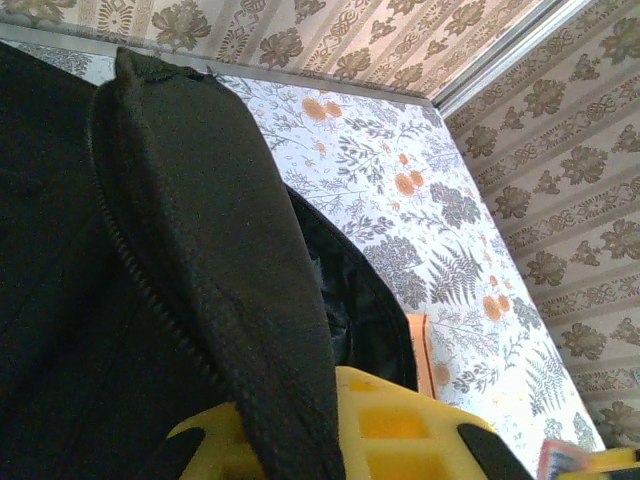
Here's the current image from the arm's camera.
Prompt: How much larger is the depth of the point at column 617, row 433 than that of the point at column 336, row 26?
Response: Just about 121 millimeters.

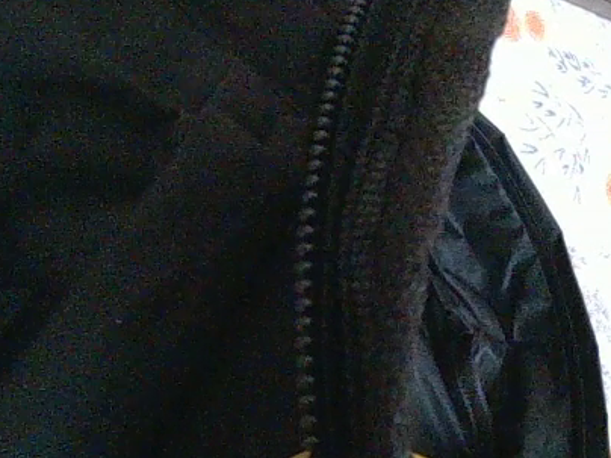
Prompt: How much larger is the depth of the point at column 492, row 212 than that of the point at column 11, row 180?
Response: Just about 95 millimeters.

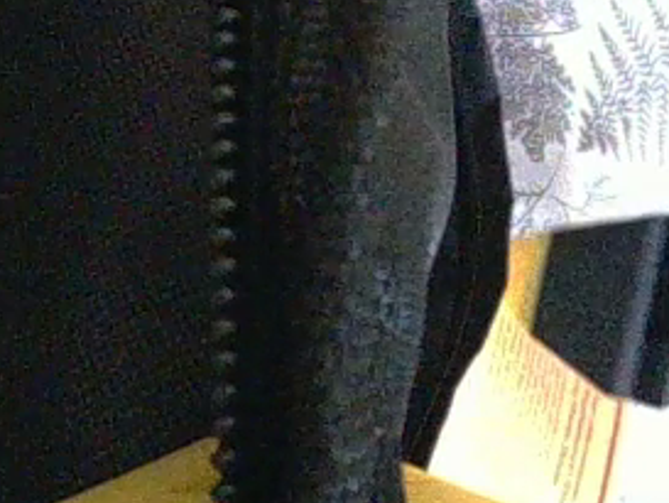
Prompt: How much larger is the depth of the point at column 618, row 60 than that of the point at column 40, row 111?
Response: Just about 300 millimeters.

